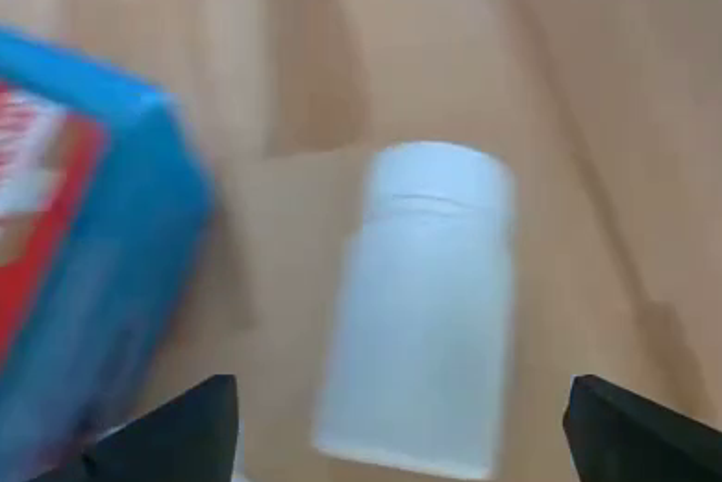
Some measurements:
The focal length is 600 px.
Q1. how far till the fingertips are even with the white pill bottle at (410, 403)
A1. 0.5 inches.

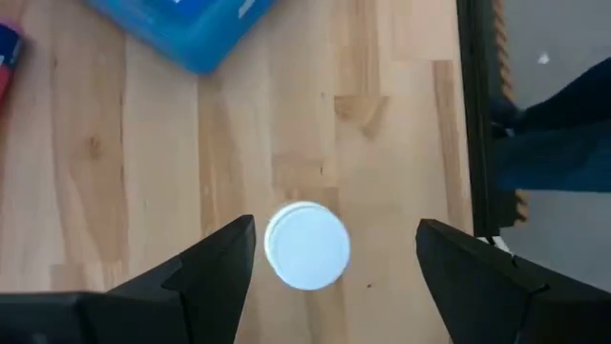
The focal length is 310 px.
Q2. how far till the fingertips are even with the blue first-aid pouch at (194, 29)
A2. 3.8 inches.

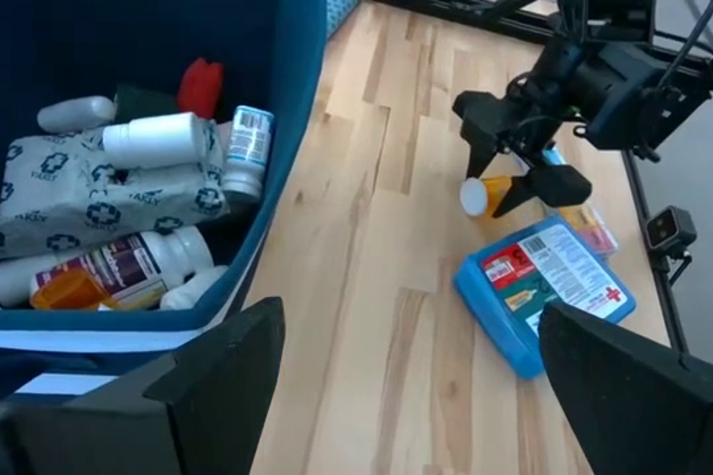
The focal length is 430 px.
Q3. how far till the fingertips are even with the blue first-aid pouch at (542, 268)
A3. 12.7 inches.

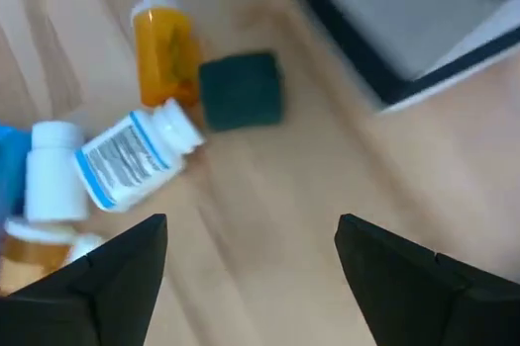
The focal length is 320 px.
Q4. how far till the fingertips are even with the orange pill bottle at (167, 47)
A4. 6.0 inches.

